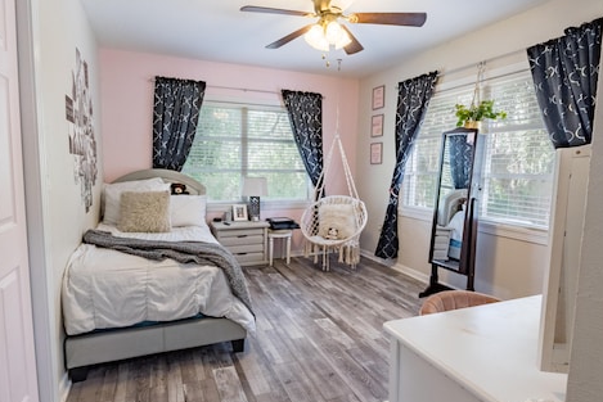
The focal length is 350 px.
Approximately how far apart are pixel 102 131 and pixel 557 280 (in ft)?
13.8

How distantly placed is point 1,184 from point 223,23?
2416mm

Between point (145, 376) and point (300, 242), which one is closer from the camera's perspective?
point (145, 376)

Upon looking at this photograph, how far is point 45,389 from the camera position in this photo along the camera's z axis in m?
1.67

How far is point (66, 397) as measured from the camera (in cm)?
183

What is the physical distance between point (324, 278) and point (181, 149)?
2.27 m

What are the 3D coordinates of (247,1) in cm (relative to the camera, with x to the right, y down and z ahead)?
(-43, -155, 273)

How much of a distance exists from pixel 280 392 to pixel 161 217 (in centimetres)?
192

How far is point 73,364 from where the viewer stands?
6.29 ft

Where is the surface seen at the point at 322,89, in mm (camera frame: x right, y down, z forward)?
(265, -1542, 4907)

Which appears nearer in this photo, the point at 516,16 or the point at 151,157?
the point at 516,16

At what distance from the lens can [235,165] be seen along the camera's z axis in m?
4.60

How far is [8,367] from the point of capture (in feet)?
4.33

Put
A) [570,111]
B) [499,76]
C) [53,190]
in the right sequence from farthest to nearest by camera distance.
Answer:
[499,76] > [570,111] > [53,190]

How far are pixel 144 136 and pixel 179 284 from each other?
259cm

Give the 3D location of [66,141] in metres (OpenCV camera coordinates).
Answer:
(-1.43, -0.36, 2.05)

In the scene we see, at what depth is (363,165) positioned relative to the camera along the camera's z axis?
5.04m

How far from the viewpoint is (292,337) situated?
2632 millimetres

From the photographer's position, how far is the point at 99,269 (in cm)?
198

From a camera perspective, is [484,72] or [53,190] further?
[484,72]

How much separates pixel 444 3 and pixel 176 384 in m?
3.26

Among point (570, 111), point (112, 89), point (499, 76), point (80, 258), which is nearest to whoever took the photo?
point (80, 258)

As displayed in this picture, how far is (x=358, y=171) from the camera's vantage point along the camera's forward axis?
516cm
